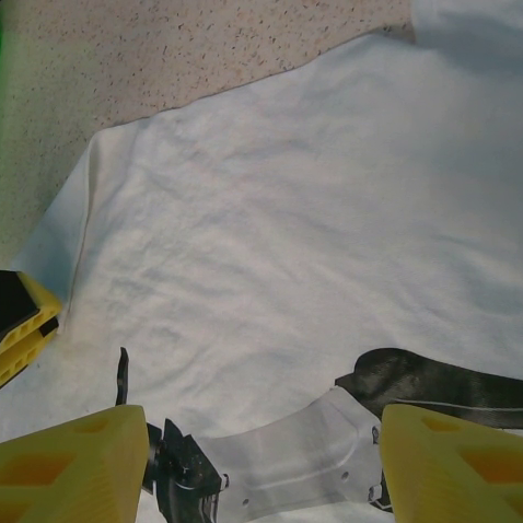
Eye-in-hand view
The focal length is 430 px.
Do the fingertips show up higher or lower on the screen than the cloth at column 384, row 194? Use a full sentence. In the photo, the fingertips appear lower than the cloth at column 384, row 194.
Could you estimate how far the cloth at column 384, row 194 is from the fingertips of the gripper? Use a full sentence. The Euclidean distance from the gripper fingertips to the cloth at column 384, row 194 is 0.122 m.
